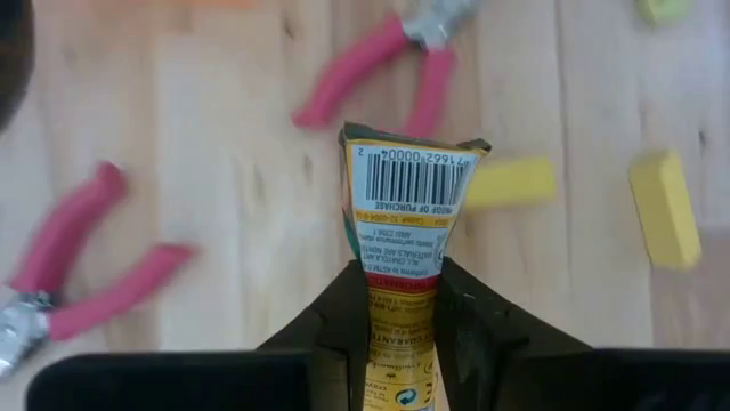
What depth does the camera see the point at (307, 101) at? 19.8 centimeters
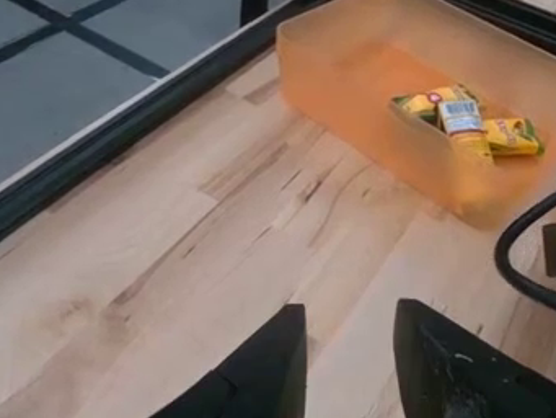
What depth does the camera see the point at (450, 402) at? 7.3 centimeters
